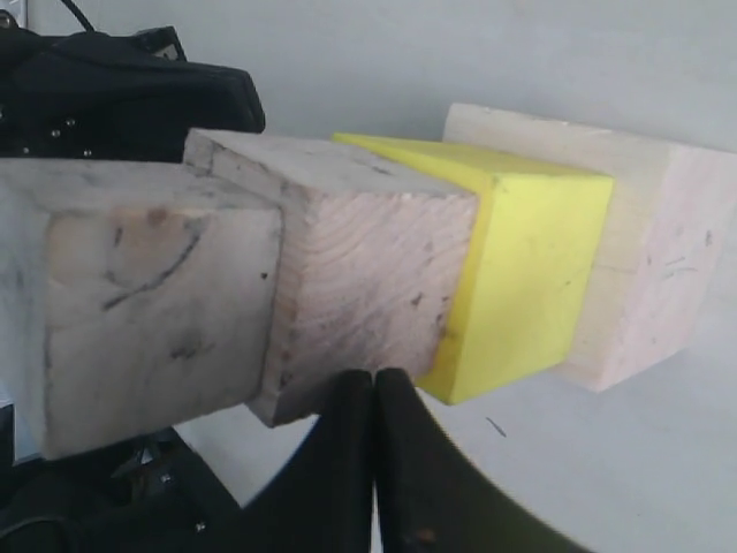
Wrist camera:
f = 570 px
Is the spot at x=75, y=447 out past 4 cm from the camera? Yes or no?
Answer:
yes
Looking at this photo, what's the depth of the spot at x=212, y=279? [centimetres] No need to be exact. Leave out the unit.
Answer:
9
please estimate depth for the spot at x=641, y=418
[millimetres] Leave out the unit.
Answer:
246
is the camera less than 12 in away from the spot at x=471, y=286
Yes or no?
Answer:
yes
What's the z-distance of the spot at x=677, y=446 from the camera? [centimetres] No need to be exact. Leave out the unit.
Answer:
24
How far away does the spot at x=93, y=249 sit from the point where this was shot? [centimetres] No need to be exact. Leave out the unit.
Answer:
8
